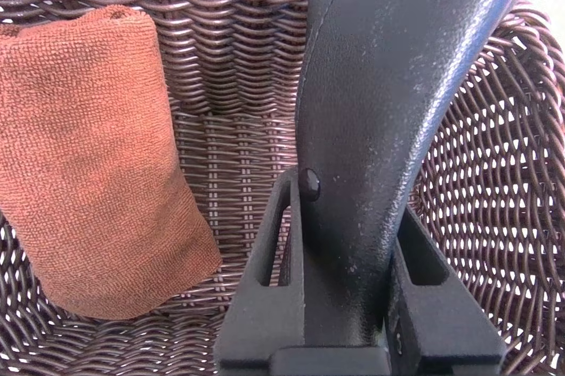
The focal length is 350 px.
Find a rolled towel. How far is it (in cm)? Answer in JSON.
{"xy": [88, 176], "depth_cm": 13.0}
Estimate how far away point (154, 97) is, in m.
0.138
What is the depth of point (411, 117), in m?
0.072
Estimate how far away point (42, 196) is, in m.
0.125
